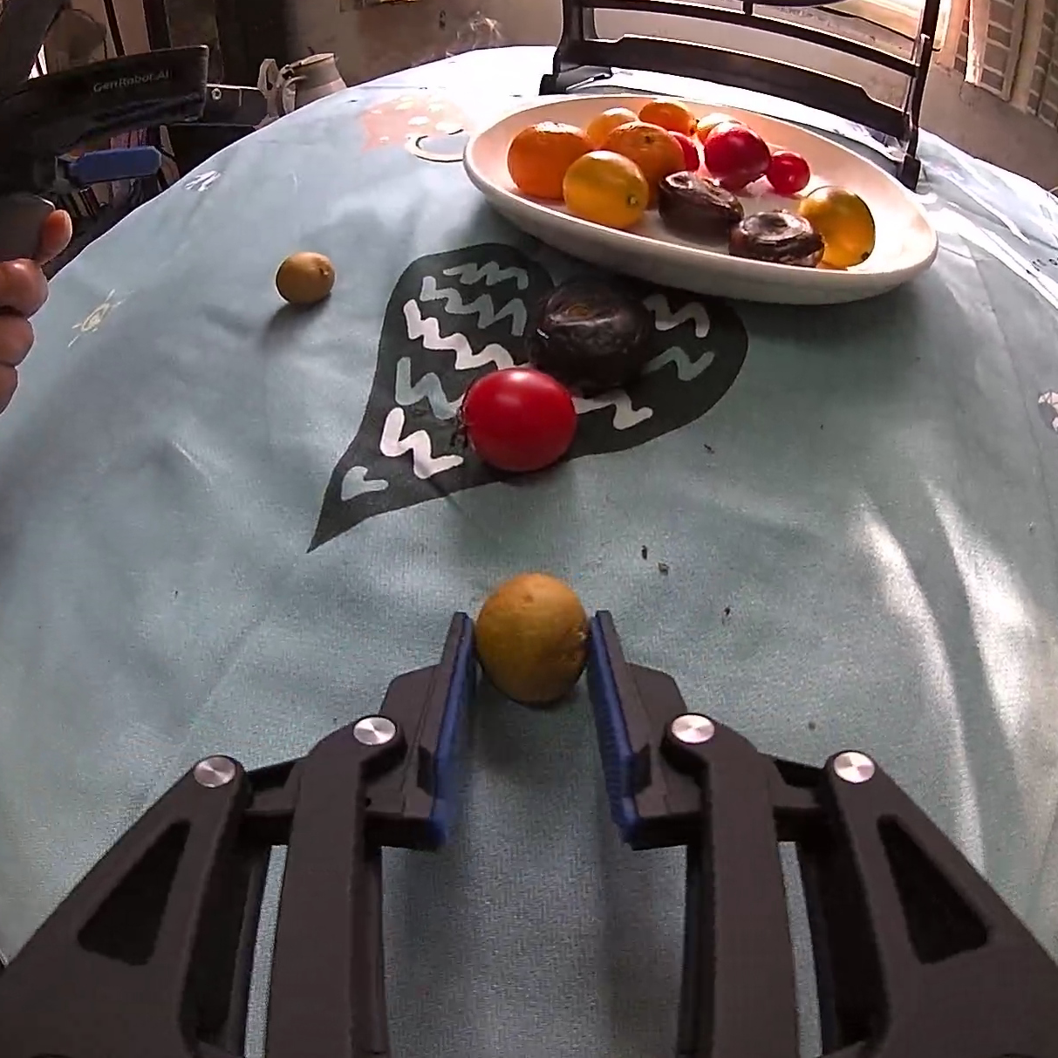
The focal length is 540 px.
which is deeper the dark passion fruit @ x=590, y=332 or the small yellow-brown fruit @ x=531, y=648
The dark passion fruit.
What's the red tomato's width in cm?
3.2 cm.
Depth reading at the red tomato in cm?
14.4 cm.
